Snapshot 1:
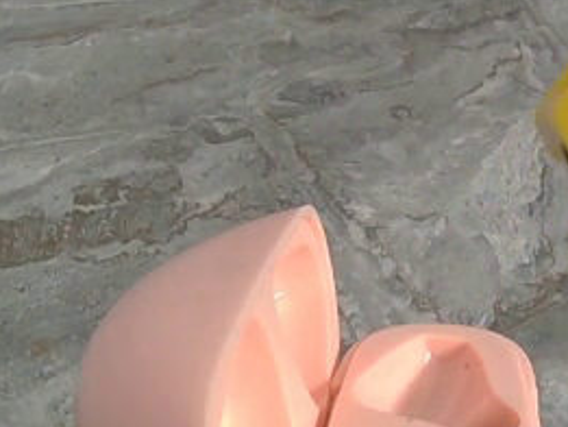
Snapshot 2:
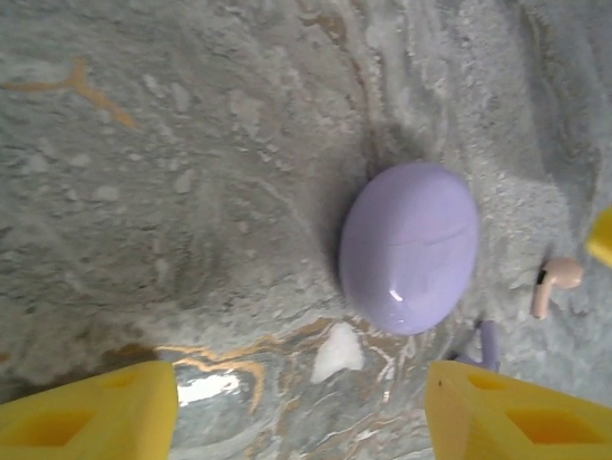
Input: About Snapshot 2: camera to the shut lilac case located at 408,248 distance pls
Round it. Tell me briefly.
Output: Approximately 11 centimeters.
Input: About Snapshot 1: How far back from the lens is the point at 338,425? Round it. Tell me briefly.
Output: Estimated at 8 centimeters.
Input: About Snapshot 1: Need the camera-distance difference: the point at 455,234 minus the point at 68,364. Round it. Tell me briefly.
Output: Close to 9 centimeters.
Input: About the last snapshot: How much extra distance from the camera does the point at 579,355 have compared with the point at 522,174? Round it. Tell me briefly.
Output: Approximately 10 centimeters.
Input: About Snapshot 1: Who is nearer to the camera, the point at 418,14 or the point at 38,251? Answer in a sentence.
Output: Pretty sure it's the point at 38,251.
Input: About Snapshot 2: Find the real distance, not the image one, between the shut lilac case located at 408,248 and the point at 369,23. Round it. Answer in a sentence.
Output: They're about 6 centimeters apart.
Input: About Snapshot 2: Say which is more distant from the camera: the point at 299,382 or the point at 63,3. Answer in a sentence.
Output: It's the point at 299,382.
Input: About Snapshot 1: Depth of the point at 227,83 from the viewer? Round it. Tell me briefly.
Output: 46 centimeters from the camera.
